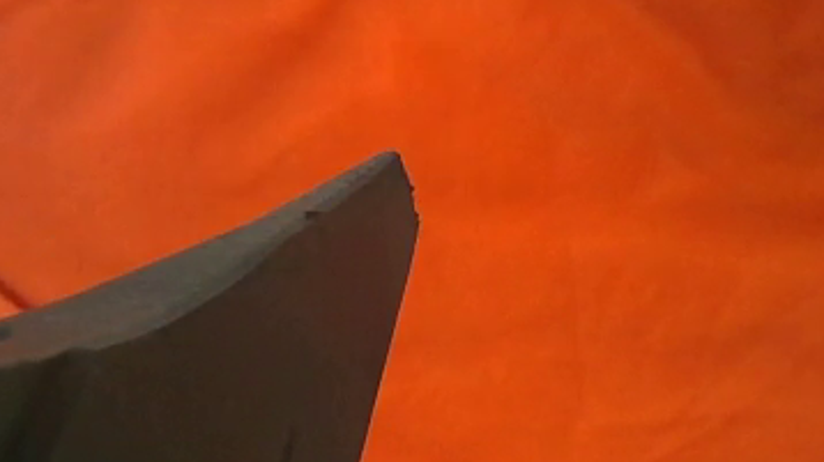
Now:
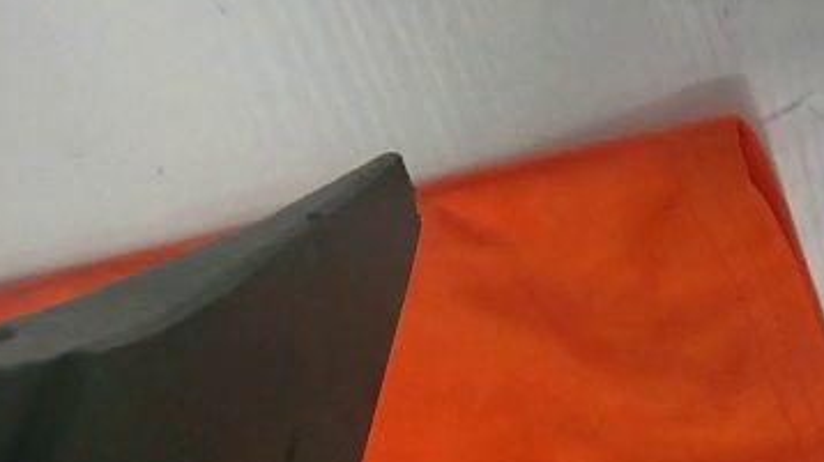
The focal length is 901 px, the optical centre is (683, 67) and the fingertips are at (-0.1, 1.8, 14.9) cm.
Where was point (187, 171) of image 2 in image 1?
out of view
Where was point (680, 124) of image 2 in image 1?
out of view
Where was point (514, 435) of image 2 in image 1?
[637, 146]
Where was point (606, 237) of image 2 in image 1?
out of view
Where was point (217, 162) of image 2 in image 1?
out of view
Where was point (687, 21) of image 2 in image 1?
out of view
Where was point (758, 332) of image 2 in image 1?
out of view
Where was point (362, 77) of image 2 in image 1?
out of view
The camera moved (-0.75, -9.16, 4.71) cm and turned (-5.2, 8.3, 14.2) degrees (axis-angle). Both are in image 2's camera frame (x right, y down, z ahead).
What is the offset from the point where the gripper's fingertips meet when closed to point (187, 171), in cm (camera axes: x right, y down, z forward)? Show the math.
In image 1: out of view, so can't triangulate
Depth ≈ 22.8 cm
Right of the camera ≈ -12.7 cm
Down from the camera ≈ 2.7 cm
From the fingertips = (right, down, depth) - fingertips = (-12.7, 2.7, 22.8) - (-0.1, 1.8, 14.9) = (-12.6, 0.9, 7.9) cm
Would the fingertips close on that exact spot? no
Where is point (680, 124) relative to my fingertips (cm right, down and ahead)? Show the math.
In image 1: out of view, so can't triangulate
Depth ≈ 20.3 cm
Right of the camera = (x - centre x) · depth / focal length = (680 - 683) · 20.3 / 901 = -0.1 cm
Down from the camera = (y - centre y) · depth / focal length = (124 - 67) · 20.3 / 901 = 1.3 cm
From the fingertips = (right, down, depth) - fingertips = (-0.1, 1.3, 20.3) - (-0.1, 1.8, 14.9) = (0.0, -0.5, 5.4) cm
Would the fingertips close on that exact spot? no
